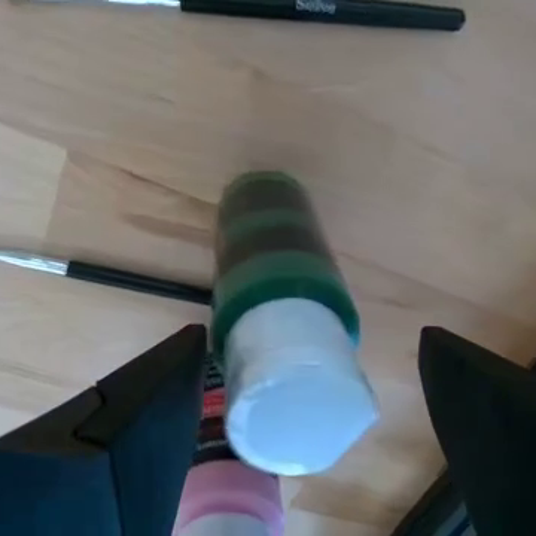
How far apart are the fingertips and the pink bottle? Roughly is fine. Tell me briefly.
Close to 54 mm.
